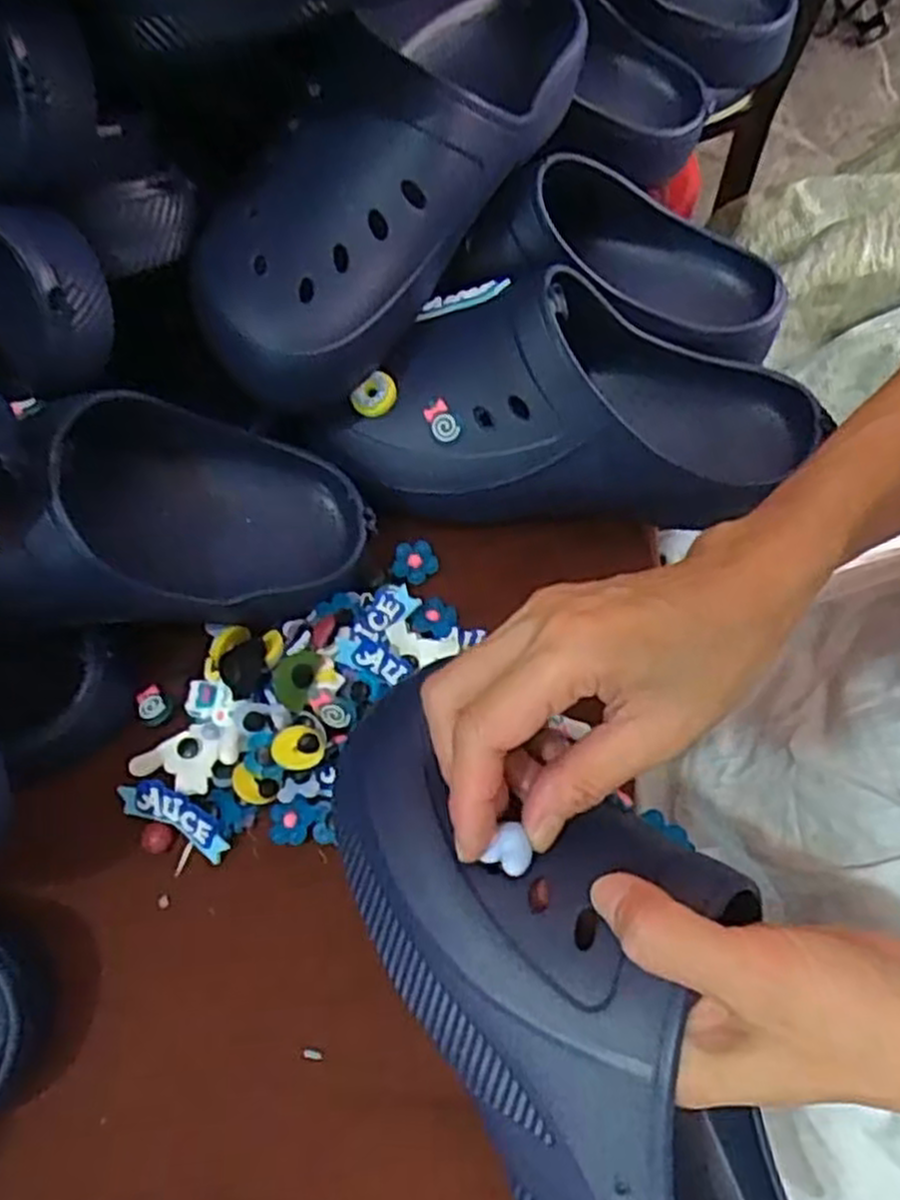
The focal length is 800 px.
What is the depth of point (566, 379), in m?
0.38
